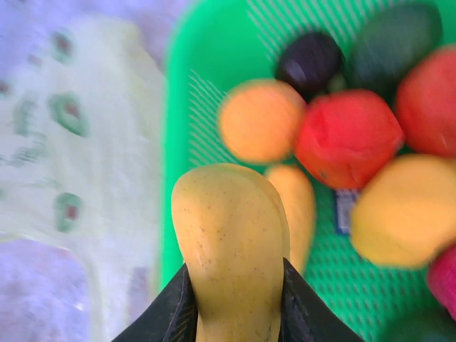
Of the two objects, the red fruit seen at 348,139 and the smaller near-black fruit seen at 308,60, the one with the shorter real length is the smaller near-black fruit.
Since the dark green fruit seen at 395,35 won't move, the orange fruit seen at 261,121 must go to the right in the image to meet it.
Moving the round yellow fruit seen at 406,210 over to the orange fruit seen at 261,121 requires a horizontal shift in the frame to the left.
To reach the horizontal middle of the picture, the red fruit seen at 348,139 must slide left.
Toward the orange fruit seen at 261,121, the smaller near-black fruit seen at 308,60 must move in the image in this vertical direction: down.
In this shot, the vertical image direction of the orange fruit seen at 261,121 with respect to the dark green fruit seen at 395,35 is down.
Horizontal move in the image needed to bring the long yellow fruit seen at 228,220 to the smaller near-black fruit seen at 308,60: right.
In distance from the camera, the long yellow fruit seen at 228,220 compared with the red fruit seen at 348,139 is closer.
